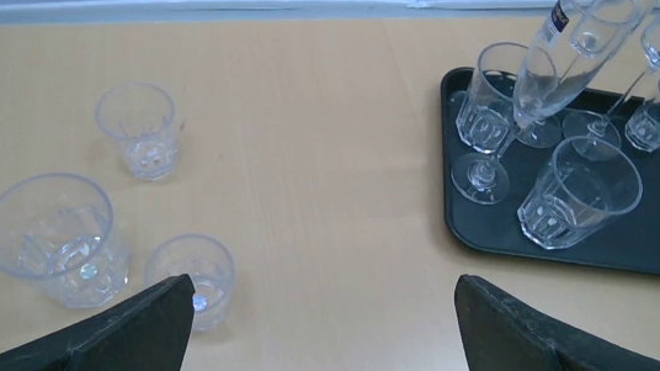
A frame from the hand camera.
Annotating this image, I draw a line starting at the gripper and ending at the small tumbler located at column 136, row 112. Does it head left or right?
left
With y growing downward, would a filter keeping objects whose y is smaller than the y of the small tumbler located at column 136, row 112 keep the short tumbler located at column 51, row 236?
no
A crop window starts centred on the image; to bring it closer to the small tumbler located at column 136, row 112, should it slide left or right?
left
